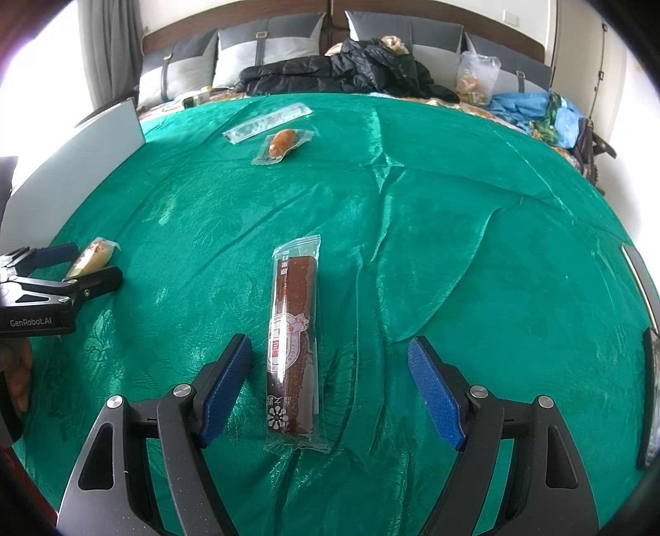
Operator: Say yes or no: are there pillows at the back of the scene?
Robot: Yes, there are grey and white pillows at the back.
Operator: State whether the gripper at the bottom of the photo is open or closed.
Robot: The gripper is open.
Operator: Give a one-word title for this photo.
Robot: Bedroom
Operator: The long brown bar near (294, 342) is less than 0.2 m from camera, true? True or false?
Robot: True.
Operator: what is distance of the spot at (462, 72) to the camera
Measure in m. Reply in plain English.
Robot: The distance between the lens and the spot at (462, 72) is 0.781 m.
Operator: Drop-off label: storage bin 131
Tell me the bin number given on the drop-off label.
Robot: Bin 131
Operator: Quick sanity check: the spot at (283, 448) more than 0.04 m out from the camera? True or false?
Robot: True.
